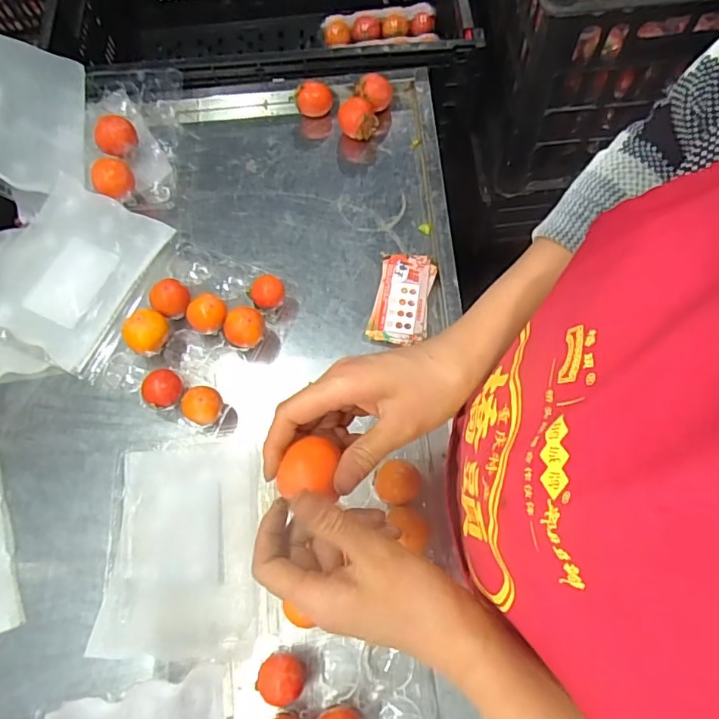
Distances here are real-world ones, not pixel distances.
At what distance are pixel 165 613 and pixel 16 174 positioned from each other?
1.645 ft

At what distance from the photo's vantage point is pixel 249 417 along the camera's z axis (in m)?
0.593

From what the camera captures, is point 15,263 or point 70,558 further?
point 15,263

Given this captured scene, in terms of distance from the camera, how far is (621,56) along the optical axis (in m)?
0.601

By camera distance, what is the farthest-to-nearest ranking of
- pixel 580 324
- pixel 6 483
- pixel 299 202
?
pixel 299 202 > pixel 6 483 > pixel 580 324

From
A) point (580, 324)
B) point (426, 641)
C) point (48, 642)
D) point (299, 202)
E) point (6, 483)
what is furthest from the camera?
point (299, 202)

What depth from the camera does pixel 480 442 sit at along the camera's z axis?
0.310 m

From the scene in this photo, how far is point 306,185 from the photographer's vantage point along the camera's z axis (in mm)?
665

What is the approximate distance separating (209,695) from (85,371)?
340mm

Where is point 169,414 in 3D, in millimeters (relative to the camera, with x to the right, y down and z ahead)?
(-199, 57, 553)

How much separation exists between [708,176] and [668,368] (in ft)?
0.250

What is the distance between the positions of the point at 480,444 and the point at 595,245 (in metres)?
0.125

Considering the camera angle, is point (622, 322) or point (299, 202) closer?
point (622, 322)

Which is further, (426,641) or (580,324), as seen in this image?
(426,641)

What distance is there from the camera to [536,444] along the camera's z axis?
24.4 centimetres

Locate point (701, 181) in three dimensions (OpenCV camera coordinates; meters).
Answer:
(0.130, -0.068, 0.201)

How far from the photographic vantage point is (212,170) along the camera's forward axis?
2.240 ft

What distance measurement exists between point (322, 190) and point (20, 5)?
1638mm

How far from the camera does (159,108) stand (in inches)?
27.59

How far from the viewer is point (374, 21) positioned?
2.694ft

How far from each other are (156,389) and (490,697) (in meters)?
0.411

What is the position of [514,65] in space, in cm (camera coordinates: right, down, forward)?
(20.8, -39.5, 71.2)

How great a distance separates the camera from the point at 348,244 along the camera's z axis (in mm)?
633
